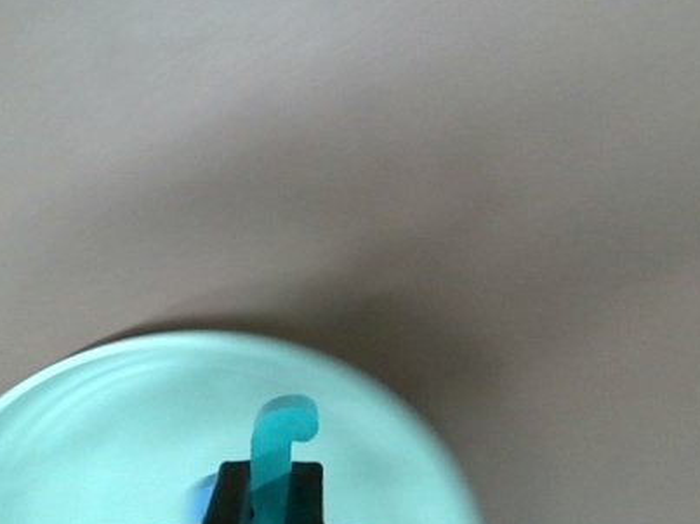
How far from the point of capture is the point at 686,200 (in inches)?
9.59

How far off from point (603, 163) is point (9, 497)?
9.50 inches

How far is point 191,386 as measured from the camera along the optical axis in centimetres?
23.1

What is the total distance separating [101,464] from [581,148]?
20.4cm

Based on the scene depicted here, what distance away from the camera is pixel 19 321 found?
0.758 ft

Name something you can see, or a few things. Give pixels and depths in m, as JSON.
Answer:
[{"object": "green plate", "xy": [63, 464], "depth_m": 0.238}]

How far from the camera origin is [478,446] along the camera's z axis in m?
0.260

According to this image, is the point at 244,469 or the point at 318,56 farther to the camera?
the point at 318,56

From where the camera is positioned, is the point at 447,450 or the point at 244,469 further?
the point at 447,450

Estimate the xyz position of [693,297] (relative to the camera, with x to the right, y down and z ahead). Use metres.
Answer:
(0.126, 0.013, 0.253)

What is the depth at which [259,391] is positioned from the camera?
23.5 centimetres

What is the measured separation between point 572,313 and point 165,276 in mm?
147

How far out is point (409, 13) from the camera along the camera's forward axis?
21.8 centimetres

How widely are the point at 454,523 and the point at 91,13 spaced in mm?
211

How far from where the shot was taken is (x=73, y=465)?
0.785ft

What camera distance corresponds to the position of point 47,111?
21.4cm

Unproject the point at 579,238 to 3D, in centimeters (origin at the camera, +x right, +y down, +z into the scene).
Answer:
(8.1, -0.8, 24.3)

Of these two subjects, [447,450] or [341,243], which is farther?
[447,450]
